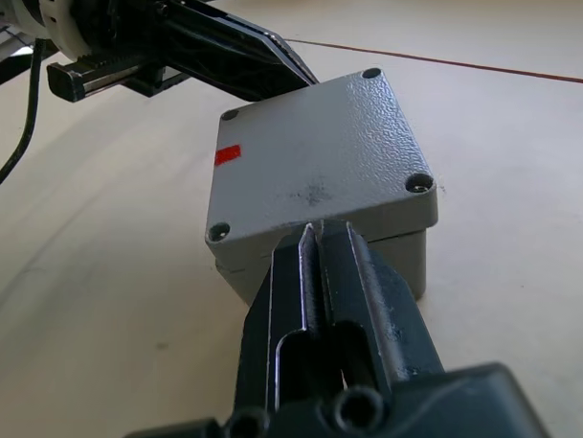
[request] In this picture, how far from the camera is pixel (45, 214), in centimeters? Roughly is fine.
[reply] It's about 27 centimeters away.
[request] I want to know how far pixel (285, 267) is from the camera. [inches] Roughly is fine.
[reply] Depth: 3 inches.
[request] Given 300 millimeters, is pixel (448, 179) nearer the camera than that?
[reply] yes
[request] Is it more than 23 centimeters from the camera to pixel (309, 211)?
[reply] no
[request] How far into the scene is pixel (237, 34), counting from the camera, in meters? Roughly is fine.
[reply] 0.15 meters or so.
